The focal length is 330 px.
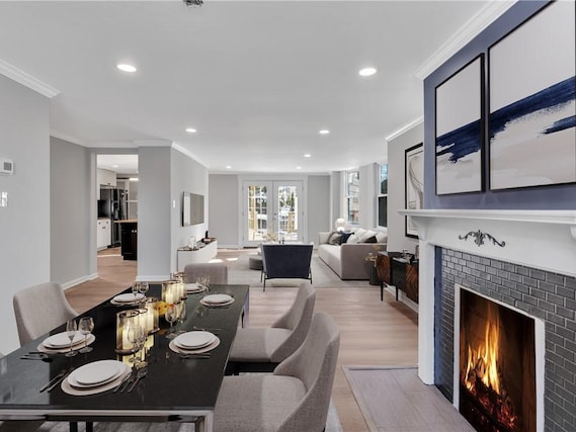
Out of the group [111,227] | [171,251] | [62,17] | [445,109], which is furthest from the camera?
[111,227]

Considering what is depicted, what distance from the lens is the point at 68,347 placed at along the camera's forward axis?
1.48m

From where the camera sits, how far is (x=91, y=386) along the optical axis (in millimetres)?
1161

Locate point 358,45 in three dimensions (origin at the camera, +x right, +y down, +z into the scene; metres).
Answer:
(0.48, -1.17, 2.30)

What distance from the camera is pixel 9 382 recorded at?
1.19 meters

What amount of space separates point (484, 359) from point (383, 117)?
302cm

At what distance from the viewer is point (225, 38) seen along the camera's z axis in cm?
220

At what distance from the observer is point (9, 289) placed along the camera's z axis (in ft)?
8.84

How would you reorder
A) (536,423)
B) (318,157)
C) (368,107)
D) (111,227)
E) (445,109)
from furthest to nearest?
(111,227) > (318,157) > (368,107) > (445,109) > (536,423)

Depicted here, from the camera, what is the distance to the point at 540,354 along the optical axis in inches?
60.4

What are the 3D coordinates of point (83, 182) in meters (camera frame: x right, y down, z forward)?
(-3.64, -0.60, 5.81)

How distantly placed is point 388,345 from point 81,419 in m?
2.86

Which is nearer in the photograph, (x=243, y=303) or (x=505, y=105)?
(x=505, y=105)

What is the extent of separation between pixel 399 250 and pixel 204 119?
3.34m

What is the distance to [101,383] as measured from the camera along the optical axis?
1.18 m

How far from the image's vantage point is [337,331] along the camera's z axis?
4.63 feet

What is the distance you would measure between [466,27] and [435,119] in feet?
2.02

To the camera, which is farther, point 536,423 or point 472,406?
point 472,406

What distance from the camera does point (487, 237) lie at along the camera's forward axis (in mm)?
1867

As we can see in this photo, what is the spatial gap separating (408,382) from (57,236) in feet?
17.2

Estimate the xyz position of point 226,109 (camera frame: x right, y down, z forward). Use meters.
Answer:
(-0.71, -1.21, 3.78)

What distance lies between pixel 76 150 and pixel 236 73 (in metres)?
4.27

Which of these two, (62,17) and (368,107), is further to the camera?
(368,107)
